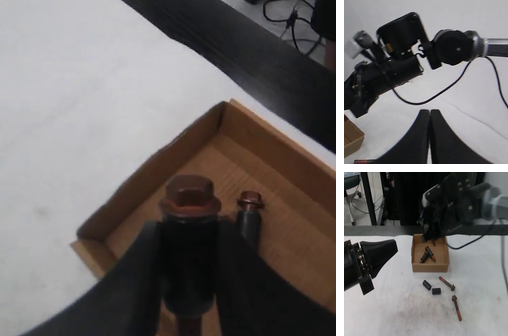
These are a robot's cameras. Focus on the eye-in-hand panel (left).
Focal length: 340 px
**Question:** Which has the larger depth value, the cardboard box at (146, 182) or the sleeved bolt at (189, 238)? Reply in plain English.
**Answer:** The cardboard box.

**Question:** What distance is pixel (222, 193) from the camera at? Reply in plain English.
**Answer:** It's roughly 26.7 centimeters from the lens.

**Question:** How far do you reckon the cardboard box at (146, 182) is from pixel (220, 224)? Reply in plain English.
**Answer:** Roughly 14.6 centimeters in a straight line.

